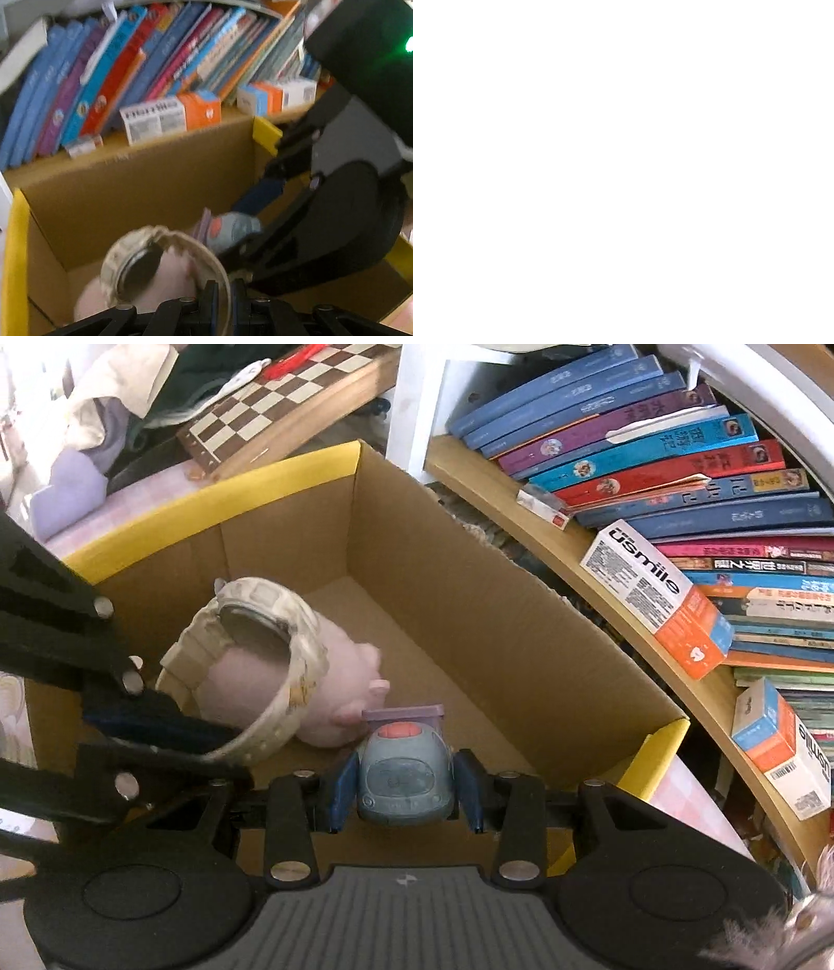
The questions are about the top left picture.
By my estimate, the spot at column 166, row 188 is 0.274 m from the camera.
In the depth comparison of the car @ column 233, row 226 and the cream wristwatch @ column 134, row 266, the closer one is the cream wristwatch.
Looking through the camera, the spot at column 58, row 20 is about 0.349 m away.
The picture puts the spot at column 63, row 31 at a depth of 0.339 m.
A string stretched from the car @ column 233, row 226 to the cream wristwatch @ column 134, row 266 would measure 0.082 m.
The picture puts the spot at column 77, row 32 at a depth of 0.346 m.
